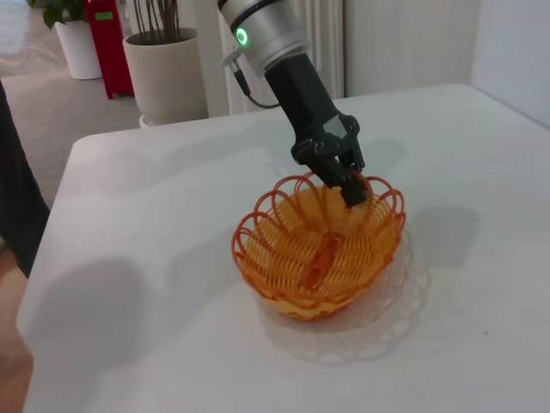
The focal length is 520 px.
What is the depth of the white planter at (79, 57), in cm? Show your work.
Real size ≈ 35.6 cm
Endpoints: (71, 21), (85, 78)
Size in pixels = √((85 - 71)² + (78 - 21)²) = 59 px
Depth = focal length · real size / size in pixels = 520 · 35.6 / 59 = 313.8 cm
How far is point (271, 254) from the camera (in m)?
0.44
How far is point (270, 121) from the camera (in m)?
0.74
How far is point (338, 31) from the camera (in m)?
1.82
